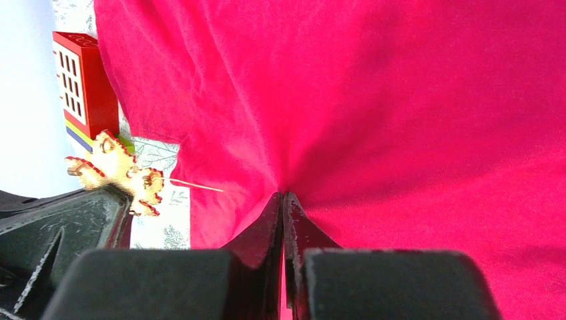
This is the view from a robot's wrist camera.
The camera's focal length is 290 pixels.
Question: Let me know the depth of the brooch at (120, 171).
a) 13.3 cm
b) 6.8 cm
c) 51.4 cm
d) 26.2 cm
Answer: a

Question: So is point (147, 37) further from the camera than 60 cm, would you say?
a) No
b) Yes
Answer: a

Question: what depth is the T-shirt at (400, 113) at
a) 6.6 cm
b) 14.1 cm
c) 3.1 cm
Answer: b

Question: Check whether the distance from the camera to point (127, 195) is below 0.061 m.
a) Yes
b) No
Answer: b

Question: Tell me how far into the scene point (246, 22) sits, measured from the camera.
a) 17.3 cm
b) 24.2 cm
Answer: a

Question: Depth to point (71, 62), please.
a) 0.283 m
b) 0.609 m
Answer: a

